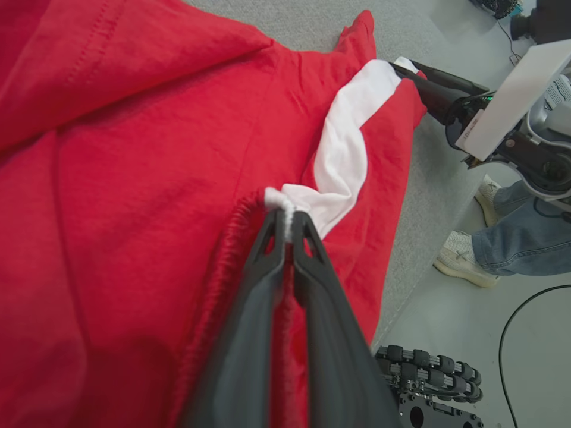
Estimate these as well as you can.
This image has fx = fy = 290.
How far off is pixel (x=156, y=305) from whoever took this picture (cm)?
10.4 cm
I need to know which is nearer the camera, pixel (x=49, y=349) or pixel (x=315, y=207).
pixel (x=49, y=349)
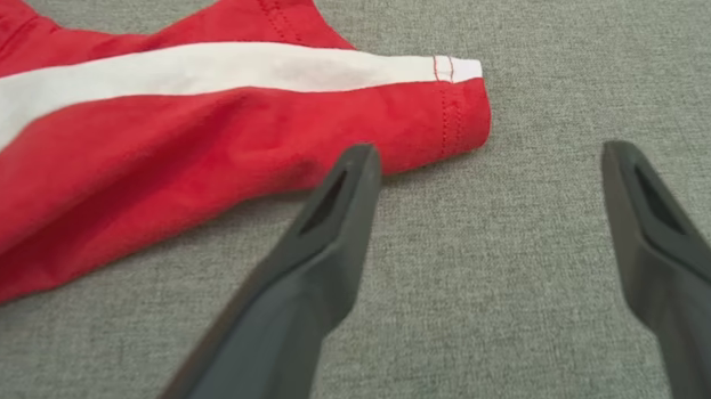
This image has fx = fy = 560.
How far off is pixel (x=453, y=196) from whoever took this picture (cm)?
18.2 cm
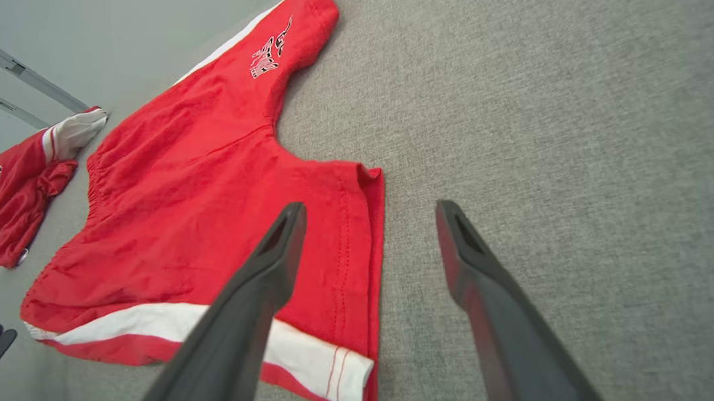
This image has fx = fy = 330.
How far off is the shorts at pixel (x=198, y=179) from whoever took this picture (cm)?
24.5 cm
